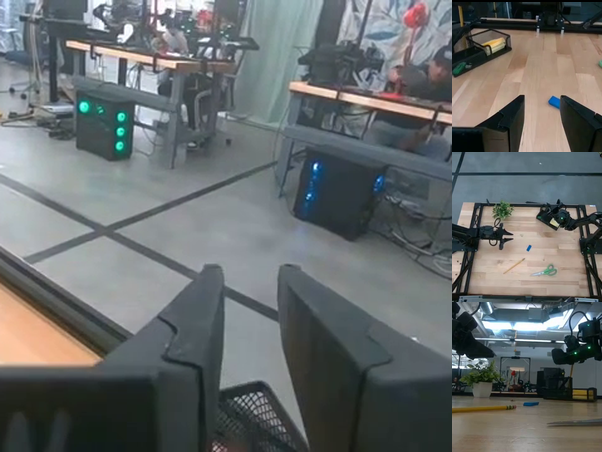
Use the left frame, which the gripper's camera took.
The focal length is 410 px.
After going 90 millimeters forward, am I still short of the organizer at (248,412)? nope
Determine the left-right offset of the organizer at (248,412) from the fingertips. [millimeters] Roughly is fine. right: 7
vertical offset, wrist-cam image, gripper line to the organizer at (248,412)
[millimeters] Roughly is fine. down: 81
